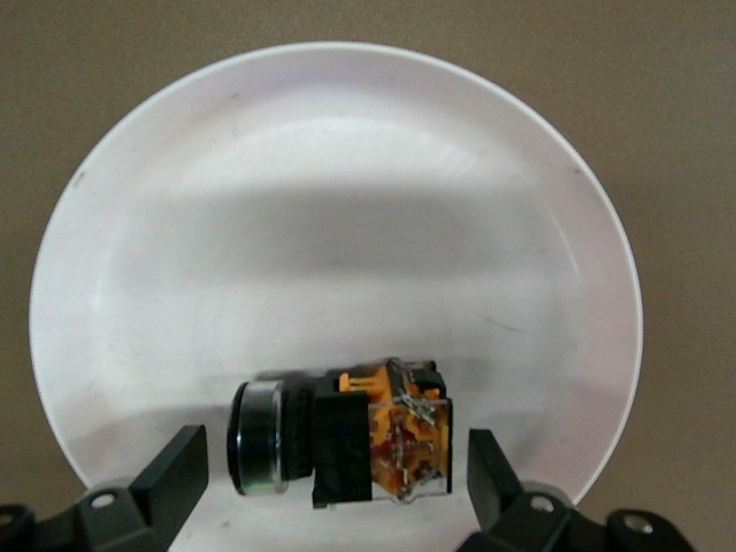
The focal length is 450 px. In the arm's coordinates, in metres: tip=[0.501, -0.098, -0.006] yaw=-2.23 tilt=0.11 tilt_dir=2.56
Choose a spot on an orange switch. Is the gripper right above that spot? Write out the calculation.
Orange switch: at (340, 443)
Where the gripper would land: (341, 439)
Error right in the picture ≈ 0.002 m
Error up in the picture ≈ 0.018 m
Picture right, in the arm's axes = (cos(yaw), sin(yaw)) = (cos(-2.23), sin(-2.23)) = (-0.612, -0.790)
Picture up, in the arm's axes = (-sin(yaw), cos(yaw)) = (0.790, -0.612)
Move = error right * picture right + error up * picture up = 0.002 * (-0.612, -0.790) + 0.018 * (0.790, -0.612) = (0.013, -0.013) m
Target = tip + move = (0.501, -0.098) + (0.013, -0.013) = (0.514, -0.111) m
Length of the move = sqrt(0.013^2 + (-0.013)^2) = 0.018 m
Lined up (within 0.02 m)? 0.018 < 0.02, so yes
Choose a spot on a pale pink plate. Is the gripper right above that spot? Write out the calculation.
Pale pink plate: at (334, 208)
Where the gripper would land: (341, 439)
Error right in the picture ≈ 0.001 m
Error up in the picture ≈ 0.084 m
Picture right, in the arm's axes = (cos(yaw), sin(yaw)) = (cos(-2.23), sin(-2.23)) = (-0.612, -0.790)
Picture up, in the arm's axes = (-sin(yaw), cos(yaw)) = (0.790, -0.612)
Move = error right * picture right + error up * picture up = 0.001 * (-0.612, -0.790) + 0.084 * (0.790, -0.612) = (0.066, -0.052) m
Target = tip + move = (0.501, -0.098) + (0.066, -0.052) = (0.567, -0.150) m
Length of the move = sqrt(0.066^2 + (-0.052)^2) = 0.084 m
Lined up (within 0.02 m)? 0.084 >= 0.02, so no
